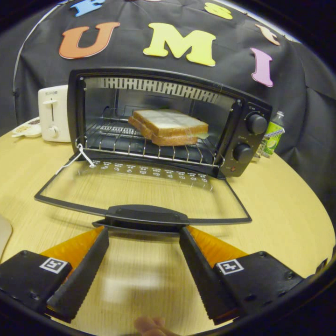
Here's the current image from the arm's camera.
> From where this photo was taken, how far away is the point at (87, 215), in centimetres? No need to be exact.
Around 16 cm.
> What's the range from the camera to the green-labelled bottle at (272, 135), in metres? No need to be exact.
Around 0.40 m.
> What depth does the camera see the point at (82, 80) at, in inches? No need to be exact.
Around 6 in.
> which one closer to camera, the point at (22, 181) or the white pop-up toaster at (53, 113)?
The point at (22, 181).
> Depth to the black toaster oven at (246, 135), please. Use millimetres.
Around 238 mm.
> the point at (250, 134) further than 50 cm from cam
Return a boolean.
False
